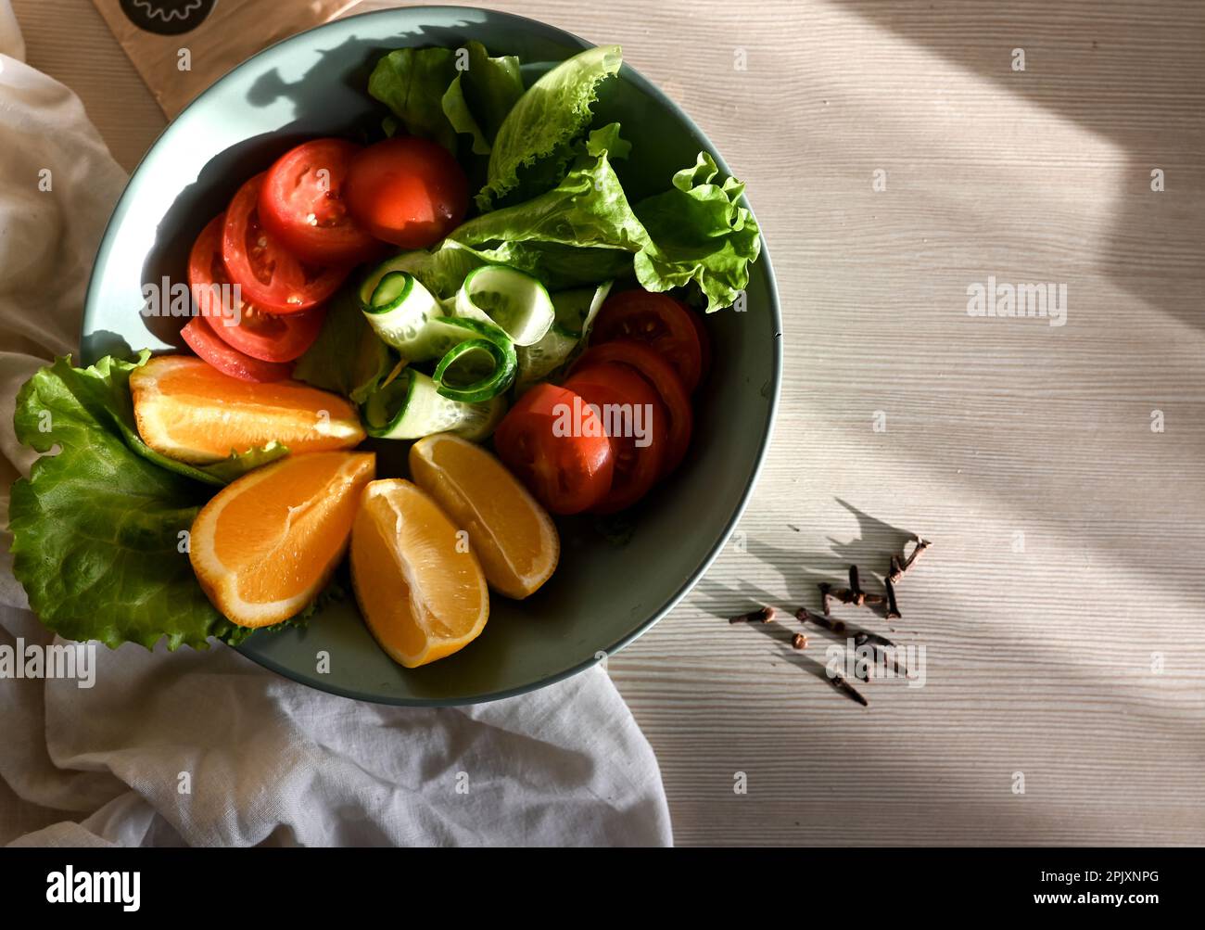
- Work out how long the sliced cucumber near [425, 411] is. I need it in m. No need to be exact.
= 0.05
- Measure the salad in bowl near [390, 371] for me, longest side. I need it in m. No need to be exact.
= 0.26
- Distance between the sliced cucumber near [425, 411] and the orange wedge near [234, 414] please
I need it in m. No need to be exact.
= 0.06
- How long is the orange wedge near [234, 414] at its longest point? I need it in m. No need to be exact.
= 0.07
